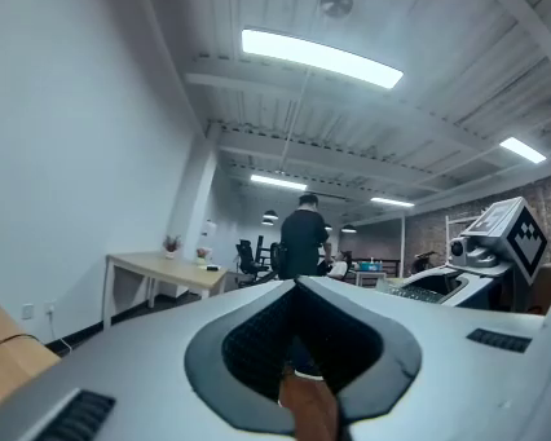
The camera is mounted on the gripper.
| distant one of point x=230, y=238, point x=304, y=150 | point x=230, y=238 |
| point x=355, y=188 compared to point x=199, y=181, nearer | point x=199, y=181 |
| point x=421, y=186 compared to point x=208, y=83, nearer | point x=208, y=83 |
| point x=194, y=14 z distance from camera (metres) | 1.1 |
